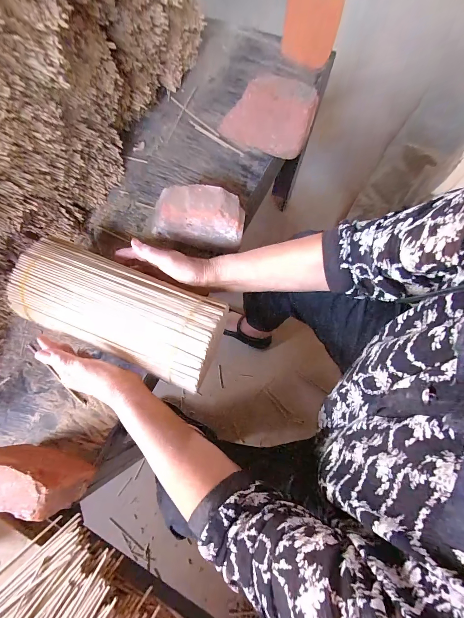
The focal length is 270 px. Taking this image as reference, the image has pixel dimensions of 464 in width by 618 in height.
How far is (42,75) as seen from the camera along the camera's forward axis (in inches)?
15.52

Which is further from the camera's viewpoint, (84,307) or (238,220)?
(238,220)

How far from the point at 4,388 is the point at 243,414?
0.636 m

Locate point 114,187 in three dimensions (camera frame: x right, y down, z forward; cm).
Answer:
(-25.5, -24.9, 58.6)

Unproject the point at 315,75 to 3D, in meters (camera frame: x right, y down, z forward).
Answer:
(0.182, -0.525, 0.717)

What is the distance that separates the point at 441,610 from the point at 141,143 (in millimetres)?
770

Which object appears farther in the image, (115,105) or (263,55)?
(263,55)

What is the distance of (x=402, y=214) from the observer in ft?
1.161

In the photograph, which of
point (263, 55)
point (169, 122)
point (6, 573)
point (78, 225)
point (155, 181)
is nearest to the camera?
point (6, 573)

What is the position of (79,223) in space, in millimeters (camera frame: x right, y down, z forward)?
(-309, -164, 535)

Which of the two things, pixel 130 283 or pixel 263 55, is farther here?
pixel 263 55

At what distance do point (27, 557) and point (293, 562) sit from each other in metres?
0.387

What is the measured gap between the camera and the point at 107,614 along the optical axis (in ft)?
0.917

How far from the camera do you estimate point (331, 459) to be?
329mm

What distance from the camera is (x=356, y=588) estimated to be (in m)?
0.160

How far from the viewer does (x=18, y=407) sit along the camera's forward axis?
0.413 meters

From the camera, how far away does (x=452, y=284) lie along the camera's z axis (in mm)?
269

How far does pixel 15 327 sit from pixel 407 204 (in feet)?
3.874

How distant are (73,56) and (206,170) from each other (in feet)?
0.882

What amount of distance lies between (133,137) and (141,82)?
0.321 feet

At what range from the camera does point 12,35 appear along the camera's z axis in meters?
0.357

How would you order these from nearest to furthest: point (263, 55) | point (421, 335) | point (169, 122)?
1. point (421, 335)
2. point (169, 122)
3. point (263, 55)

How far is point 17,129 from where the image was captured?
39.7 cm
